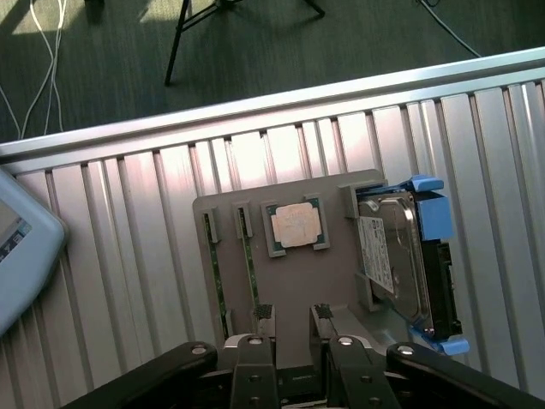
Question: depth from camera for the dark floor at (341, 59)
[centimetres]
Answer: Along the camera's viewing axis, the dark floor at (341, 59) is 119.3 cm out.

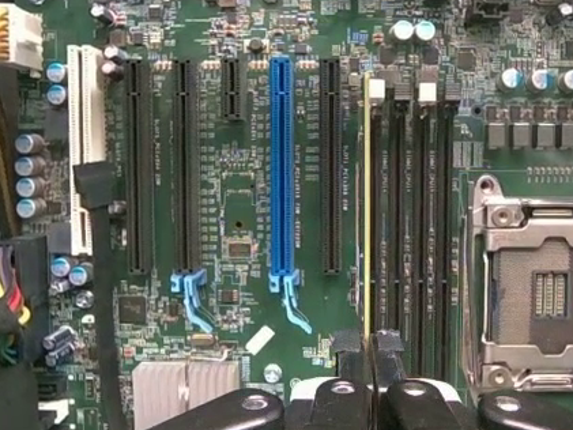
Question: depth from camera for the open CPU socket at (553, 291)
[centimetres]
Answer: Along the camera's viewing axis, the open CPU socket at (553, 291) is 22.6 cm out.

